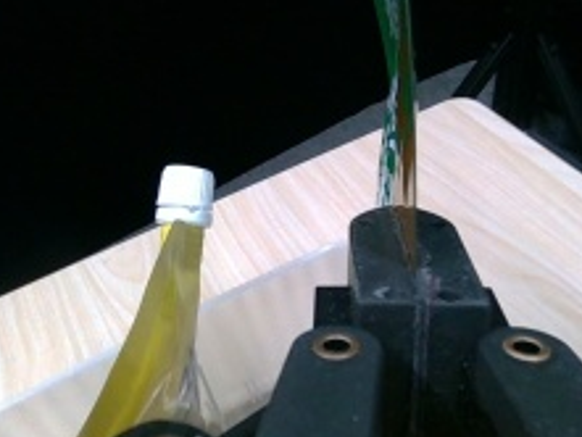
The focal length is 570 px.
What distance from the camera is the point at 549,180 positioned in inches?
18.17

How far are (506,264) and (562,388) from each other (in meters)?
0.372

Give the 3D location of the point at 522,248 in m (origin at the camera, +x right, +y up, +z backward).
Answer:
(0.174, -0.023, -0.416)

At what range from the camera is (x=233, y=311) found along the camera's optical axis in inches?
12.30

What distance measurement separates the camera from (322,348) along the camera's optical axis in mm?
72

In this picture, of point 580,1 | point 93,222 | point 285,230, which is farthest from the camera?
point 580,1

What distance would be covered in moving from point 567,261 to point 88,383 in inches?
12.76

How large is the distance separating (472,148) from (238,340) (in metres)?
0.291

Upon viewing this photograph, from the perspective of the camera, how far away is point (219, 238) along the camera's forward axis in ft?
1.525

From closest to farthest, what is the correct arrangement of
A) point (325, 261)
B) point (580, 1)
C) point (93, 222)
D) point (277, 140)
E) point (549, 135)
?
1. point (325, 261)
2. point (93, 222)
3. point (277, 140)
4. point (580, 1)
5. point (549, 135)

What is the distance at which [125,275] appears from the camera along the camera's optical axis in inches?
17.74

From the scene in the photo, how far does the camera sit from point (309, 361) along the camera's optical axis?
0.068m

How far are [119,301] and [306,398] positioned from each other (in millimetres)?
394

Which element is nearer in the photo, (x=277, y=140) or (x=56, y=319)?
(x=56, y=319)

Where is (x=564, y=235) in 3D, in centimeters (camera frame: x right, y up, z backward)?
(20.8, -1.3, -41.9)

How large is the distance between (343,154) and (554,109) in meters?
1.092

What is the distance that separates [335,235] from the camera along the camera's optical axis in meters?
0.450

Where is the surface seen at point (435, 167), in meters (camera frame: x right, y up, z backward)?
(0.127, 0.045, -0.490)

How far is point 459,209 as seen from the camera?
45.2cm

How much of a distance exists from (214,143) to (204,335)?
2.186ft

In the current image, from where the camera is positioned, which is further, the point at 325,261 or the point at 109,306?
the point at 109,306

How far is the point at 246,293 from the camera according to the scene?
30.9 cm

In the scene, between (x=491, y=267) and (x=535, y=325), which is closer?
(x=535, y=325)
